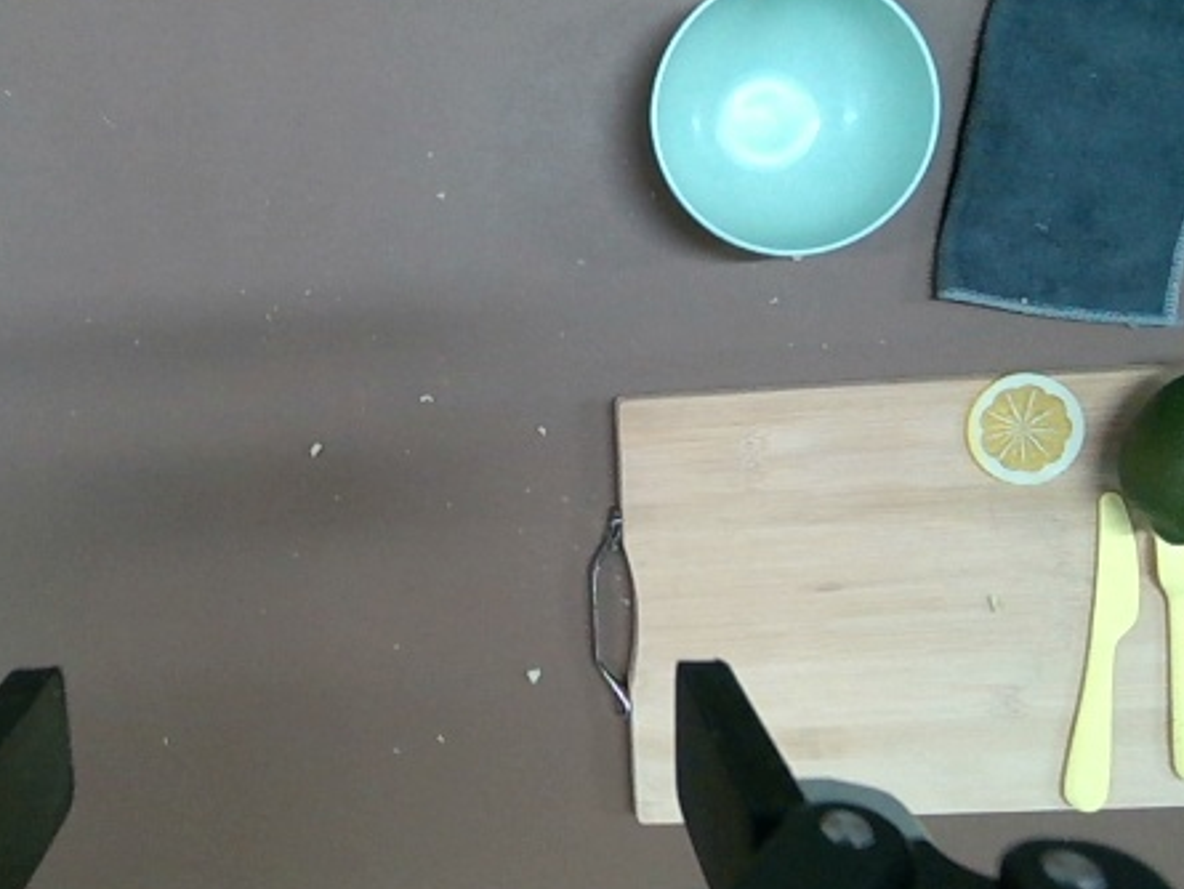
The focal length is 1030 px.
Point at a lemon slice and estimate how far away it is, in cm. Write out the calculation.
Pixel: (1025, 419)
Edges: (967, 428), (1084, 428)
Apparent size = 1084 - 967 = 117 px
Actual size ~ 5.9 cm
Distance = focal length * actual size / apparent size = 1030 * 5.9 / 117 = 51.9 cm
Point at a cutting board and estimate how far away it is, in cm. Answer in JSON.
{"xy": [895, 600], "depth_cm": 53.7}
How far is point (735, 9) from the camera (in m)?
0.489
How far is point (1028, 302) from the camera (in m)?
0.527
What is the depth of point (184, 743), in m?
0.579
